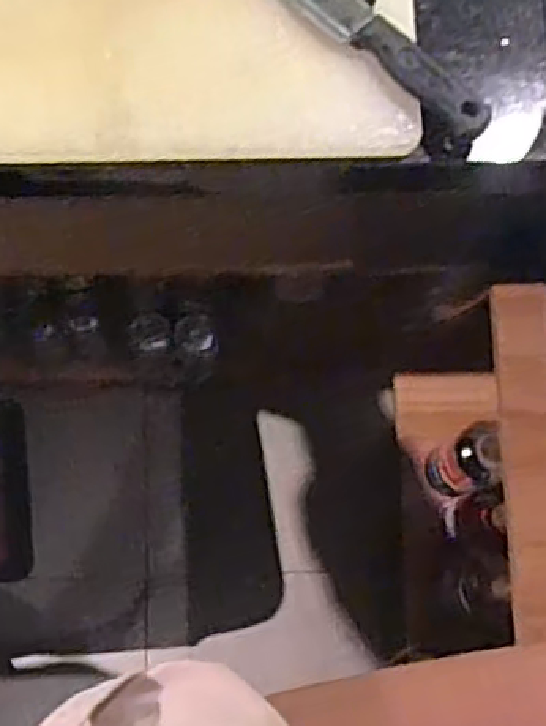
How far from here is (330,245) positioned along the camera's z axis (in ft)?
3.98

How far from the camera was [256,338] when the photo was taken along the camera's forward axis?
1262mm

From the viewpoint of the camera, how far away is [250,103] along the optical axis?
586 mm

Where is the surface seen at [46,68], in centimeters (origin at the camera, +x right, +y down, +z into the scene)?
(-14.7, -19.0, 58.3)

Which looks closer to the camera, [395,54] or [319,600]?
[395,54]

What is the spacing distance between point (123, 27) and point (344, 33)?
14.3 cm

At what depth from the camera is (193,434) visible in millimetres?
1277

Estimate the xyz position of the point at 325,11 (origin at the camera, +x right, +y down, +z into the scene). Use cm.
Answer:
(3.4, -22.7, 59.4)

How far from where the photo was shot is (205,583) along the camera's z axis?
1262mm

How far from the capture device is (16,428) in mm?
1215

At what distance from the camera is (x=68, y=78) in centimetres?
58.4

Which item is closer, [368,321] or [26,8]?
[26,8]

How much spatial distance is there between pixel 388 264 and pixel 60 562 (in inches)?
23.84

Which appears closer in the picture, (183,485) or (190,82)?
(190,82)

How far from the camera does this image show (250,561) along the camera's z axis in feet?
4.16

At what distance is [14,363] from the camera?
120.5 centimetres

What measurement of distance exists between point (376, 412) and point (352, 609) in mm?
273

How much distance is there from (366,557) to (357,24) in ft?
2.61

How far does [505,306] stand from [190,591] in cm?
66.8

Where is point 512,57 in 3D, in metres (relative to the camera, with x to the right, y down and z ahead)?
(0.155, -0.198, 0.602)

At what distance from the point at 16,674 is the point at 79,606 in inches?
4.77
